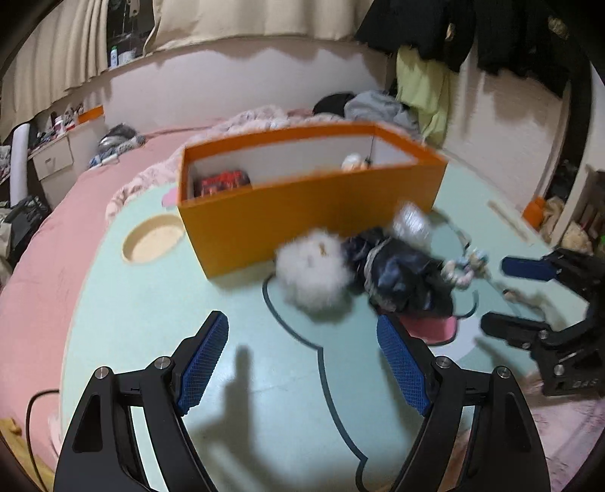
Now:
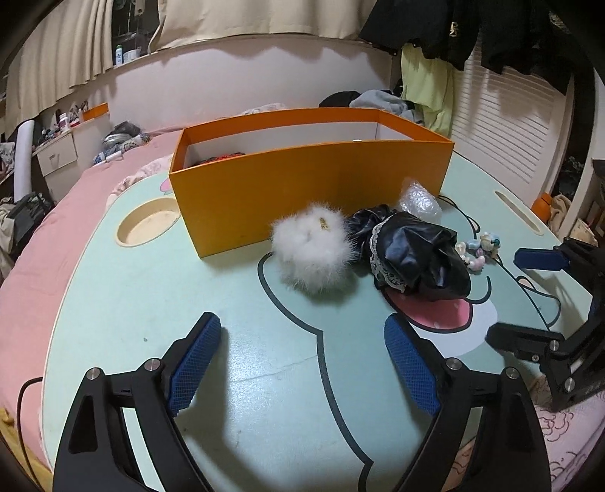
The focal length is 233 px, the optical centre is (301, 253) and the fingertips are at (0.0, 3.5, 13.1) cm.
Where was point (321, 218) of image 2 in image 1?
[320, 244]
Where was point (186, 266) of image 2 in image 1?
[194, 286]
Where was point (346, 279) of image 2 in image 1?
[343, 301]
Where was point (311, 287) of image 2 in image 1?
[312, 309]
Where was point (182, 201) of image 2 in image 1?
[190, 228]
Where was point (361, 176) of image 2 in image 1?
[357, 201]
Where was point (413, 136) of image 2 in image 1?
[407, 151]
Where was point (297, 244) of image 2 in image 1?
[299, 270]
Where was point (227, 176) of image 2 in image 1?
[234, 207]
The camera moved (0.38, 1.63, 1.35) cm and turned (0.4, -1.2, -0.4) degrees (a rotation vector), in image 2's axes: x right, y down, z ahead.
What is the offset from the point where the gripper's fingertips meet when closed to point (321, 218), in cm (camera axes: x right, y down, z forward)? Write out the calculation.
Same point in image 1: (320, 244)
Lens distortion: small
Corrected for the turn = (320, 244) rotated by (-0.4, 1.2, 0.4) degrees = (325, 246)
Disparity in y = 246 - 218 = 28 px
Pixels from centre = 246 - 253 = -7 px
Depth = (focal length * move down - pixels from centre * move ahead) / disparity = (233 * 1.63 - (-7) * 1.35) / 28 = (379.79 - (-9.45)) / 28 = 389.24 / 28 = 13.9 cm
Right of the camera = (x - centre x) * depth / focal length = (321 - 301) * 13.9 / 233 = 1.2 cm
Down from the camera = (y - centre y) * depth / focal length = (218 - 253) * 13.9 / 233 = -2.1 cm
From the fingertips = (right, down, depth) - fingertips = (1.2, -2.1, 13.9) - (0.0, 3.5, 13.1) = (1.2, -5.6, 0.8) cm
Would closing now pinch that exact spot? no
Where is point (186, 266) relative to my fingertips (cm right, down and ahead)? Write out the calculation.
Same point in image 1: (194, 286)
Lens distortion: small
Corrected for the turn = (194, 286) rotated by (-0.4, 1.2, 0.4) degrees = (200, 287)
Disparity in y = 287 - 266 = 21 px
Pixels from centre = 287 - 253 = 34 px
Depth = (focal length * move down - pixels from centre * move ahead) / disparity = (233 * 1.63 - 34 * 1.35) / 21 = (379.79 - 45.9) / 21 = 333.89 / 21 = 15.9 cm
Right of the camera ~ -8.5 cm
Down from the camera ~ 0.9 cm
From the fingertips = (right, down, depth) - fingertips = (-8.5, 0.9, 15.9) - (0.0, 3.5, 13.1) = (-8.5, -2.6, 2.8) cm
Would closing now pinch that exact spot? no
